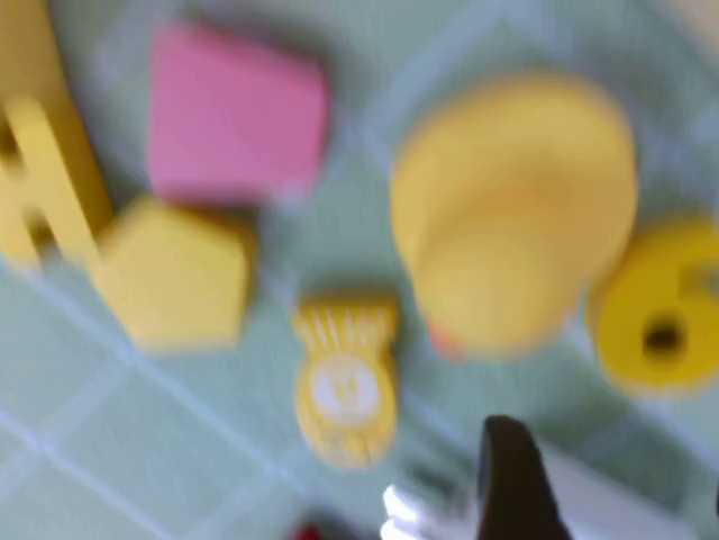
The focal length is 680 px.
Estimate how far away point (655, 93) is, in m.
0.137
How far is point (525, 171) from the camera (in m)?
0.122
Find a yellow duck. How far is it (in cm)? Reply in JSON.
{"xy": [517, 215], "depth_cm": 11.6}
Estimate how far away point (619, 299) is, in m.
0.144
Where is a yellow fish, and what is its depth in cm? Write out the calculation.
Location: (346, 384)
Edge pixels: (297, 379), (396, 379)
Apparent span = 396 - 297 = 99 px
True span ≈ 2.2 cm
Depth = focal length · true span / apparent span = 680 · 2.2 / 99 = 15.1 cm
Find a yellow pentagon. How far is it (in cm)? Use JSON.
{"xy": [181, 271], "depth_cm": 14.7}
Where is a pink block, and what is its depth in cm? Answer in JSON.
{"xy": [237, 113], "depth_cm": 13.2}
